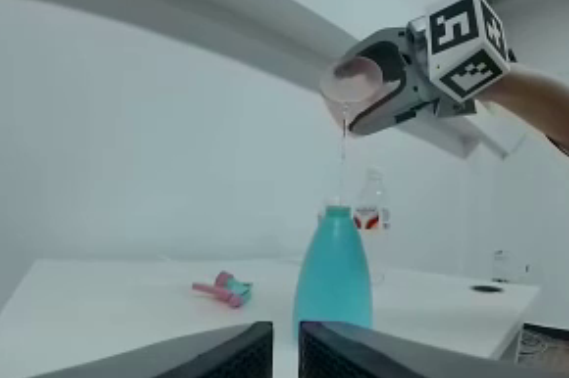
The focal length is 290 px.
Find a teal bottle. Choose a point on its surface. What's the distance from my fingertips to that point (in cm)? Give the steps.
Where the fingertips would meet: pixel (307, 315), depth ≈ 11.0 cm
Teal bottle: pixel (332, 290), depth ≈ 24.0 cm
Forward = object depth - fingertip depth = 24.0 - 11.0 = 13.0 cm
Right of the fingertips ≈ 3.1 cm
Down from the fingertips ≈ 4.1 cm
Total distance = √(forward² + right² + down²) = √(13.0² + 3.1² + 4.1²) = 14.0 cm
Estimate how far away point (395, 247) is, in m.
1.218
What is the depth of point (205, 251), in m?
0.720
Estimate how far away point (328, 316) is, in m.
0.236
